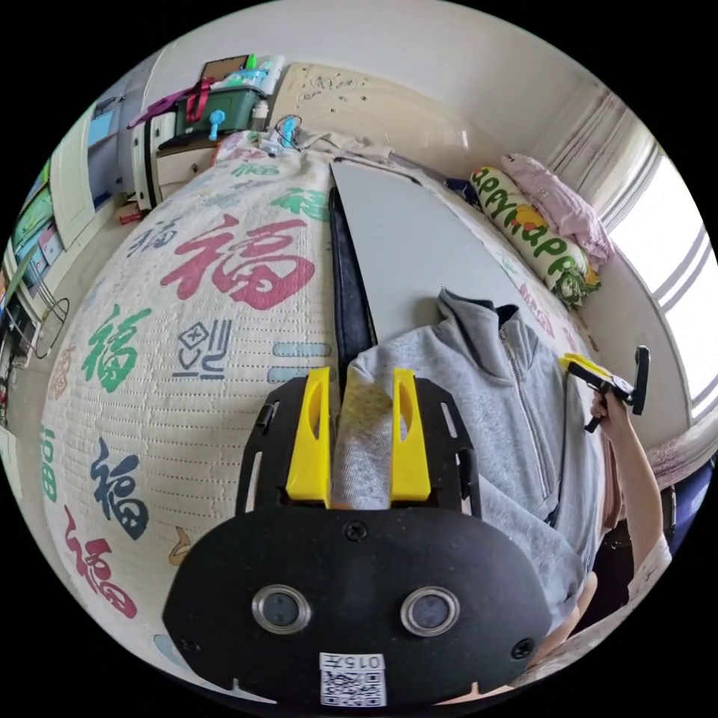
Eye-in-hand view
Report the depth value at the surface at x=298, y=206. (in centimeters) 37.1 centimeters or so.
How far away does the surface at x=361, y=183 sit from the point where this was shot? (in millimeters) The surface at x=361, y=183 sits about 544 millimeters away.
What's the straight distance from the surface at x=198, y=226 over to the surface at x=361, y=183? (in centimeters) Just about 53.8 centimeters.
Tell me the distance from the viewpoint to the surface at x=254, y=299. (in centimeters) The camera is 23.2 centimeters from the surface at x=254, y=299.
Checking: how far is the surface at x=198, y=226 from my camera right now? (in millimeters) It's roughly 270 millimeters from the lens.
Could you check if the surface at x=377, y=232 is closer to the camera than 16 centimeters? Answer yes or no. no
